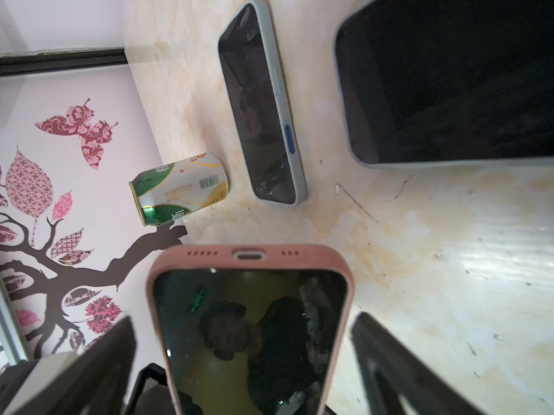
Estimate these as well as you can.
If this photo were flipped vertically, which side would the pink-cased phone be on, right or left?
left
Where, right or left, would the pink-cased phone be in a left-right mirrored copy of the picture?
right
